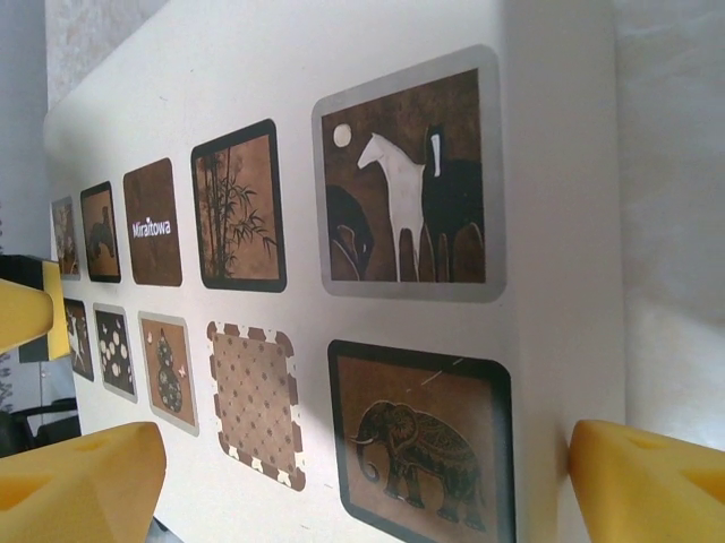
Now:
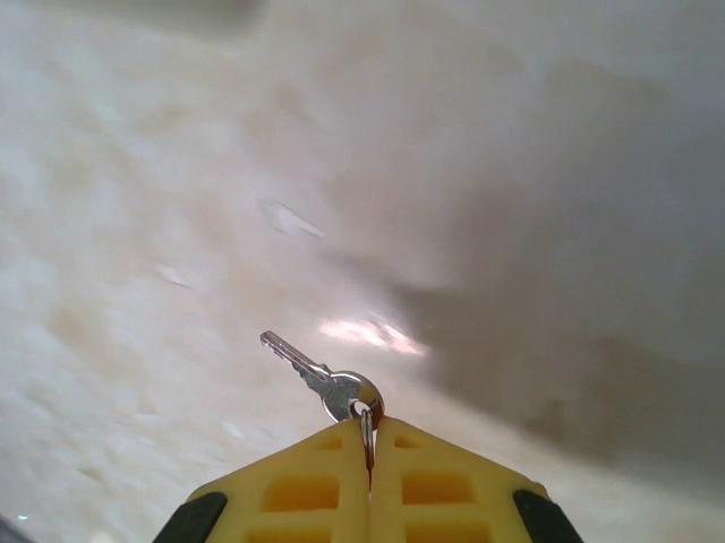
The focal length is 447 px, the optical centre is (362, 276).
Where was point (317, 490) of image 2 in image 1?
on the gripper
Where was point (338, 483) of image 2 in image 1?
on the gripper
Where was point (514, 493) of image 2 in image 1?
on the gripper
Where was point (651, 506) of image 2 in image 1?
out of view
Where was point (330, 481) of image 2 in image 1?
on the gripper
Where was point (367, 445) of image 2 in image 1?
on the gripper
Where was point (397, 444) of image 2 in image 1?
on the gripper
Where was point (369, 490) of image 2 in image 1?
on the gripper
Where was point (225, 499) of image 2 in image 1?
on the gripper
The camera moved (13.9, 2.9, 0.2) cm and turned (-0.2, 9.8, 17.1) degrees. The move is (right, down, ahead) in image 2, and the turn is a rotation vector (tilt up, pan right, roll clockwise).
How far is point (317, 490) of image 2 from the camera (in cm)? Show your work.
Same point in image 1: it moves with the camera, so can't triangulate
Estimated depth ≈ 7.2 cm
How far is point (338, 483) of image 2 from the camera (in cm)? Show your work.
Same point in image 1: it moves with the camera, so can't triangulate
Estimated depth ≈ 6.8 cm
